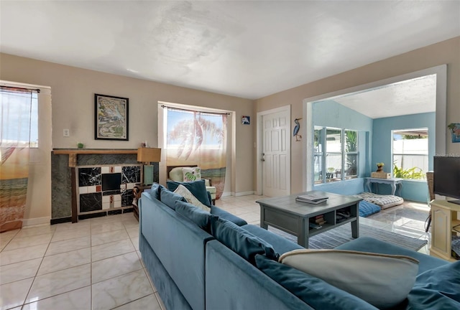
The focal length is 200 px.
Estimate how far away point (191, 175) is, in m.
4.102
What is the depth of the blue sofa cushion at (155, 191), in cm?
196.4
